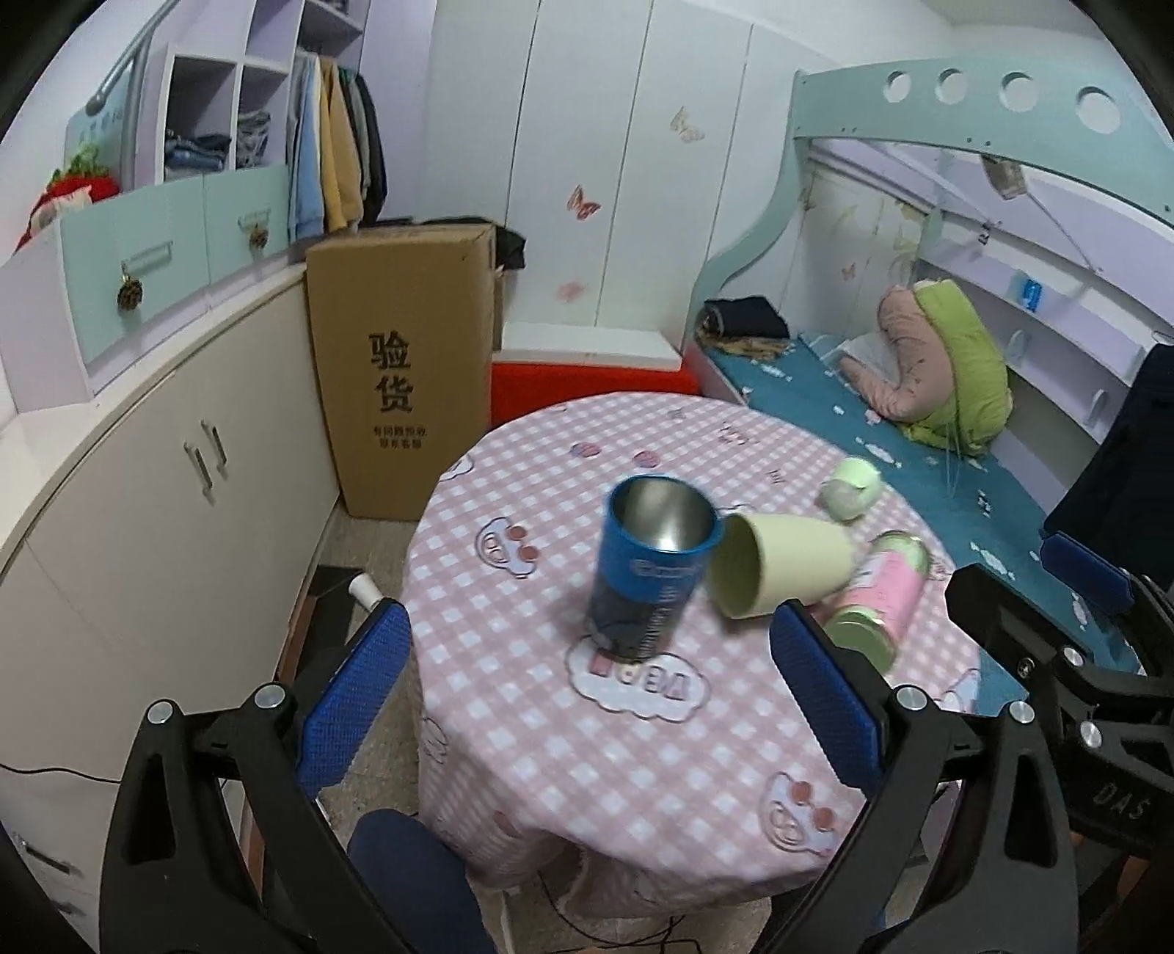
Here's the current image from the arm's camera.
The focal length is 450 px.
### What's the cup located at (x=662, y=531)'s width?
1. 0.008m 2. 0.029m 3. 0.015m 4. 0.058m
4

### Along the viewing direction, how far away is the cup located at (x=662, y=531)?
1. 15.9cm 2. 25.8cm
2

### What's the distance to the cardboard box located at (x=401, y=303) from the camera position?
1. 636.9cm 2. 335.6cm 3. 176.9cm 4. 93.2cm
4

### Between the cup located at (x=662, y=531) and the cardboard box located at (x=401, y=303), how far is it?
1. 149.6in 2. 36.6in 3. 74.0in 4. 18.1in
2

